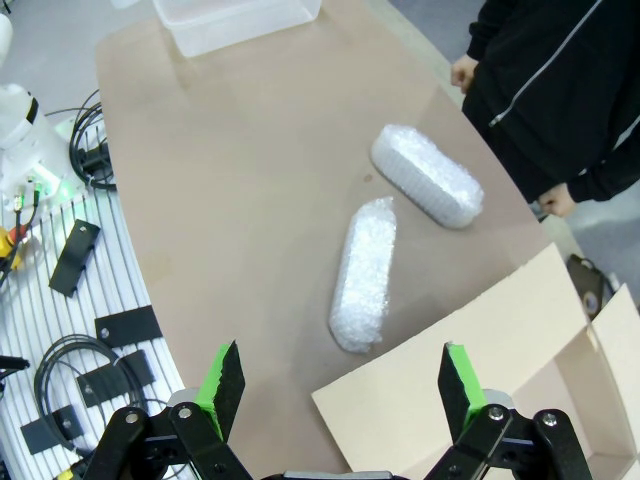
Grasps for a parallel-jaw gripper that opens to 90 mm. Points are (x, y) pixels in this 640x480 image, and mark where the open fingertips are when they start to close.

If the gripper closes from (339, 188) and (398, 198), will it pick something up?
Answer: No

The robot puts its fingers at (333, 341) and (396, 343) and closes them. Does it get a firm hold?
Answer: No

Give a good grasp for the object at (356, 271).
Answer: [[333, 261], [392, 271]]

